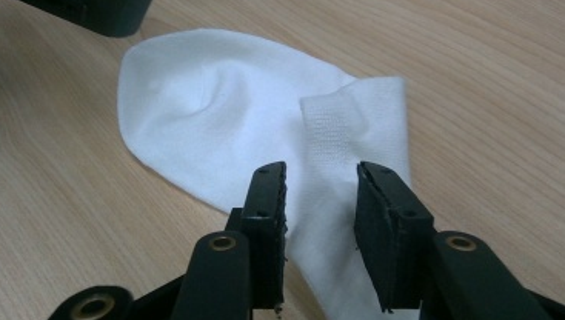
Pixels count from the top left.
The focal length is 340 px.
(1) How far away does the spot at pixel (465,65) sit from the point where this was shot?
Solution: Estimated at 15.5 centimetres.
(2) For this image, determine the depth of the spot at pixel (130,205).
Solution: Estimated at 13.4 centimetres.
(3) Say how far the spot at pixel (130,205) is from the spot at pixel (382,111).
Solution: approx 10.4 centimetres
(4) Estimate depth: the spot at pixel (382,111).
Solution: Roughly 12.4 centimetres.
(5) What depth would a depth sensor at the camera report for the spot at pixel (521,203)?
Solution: 12.4 centimetres.
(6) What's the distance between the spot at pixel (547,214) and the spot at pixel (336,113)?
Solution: Roughly 8.9 centimetres.
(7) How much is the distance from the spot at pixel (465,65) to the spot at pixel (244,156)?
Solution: Roughly 11.2 centimetres.
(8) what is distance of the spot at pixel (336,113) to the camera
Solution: Approximately 12.1 centimetres.
